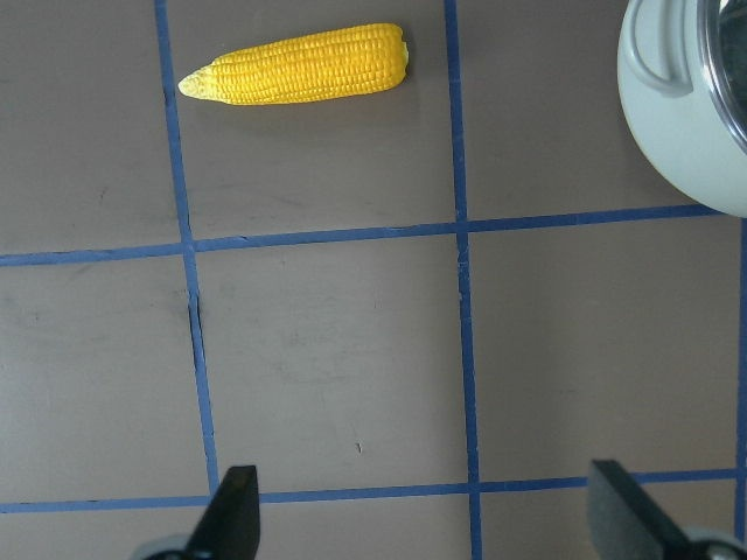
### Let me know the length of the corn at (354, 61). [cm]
It measures roughly 18.2 centimetres.

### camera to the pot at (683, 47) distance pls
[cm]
Roughly 32.8 centimetres from the viewpoint.

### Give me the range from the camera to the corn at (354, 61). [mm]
406 millimetres.

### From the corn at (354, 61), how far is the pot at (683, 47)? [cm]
Approximately 22.0 centimetres.

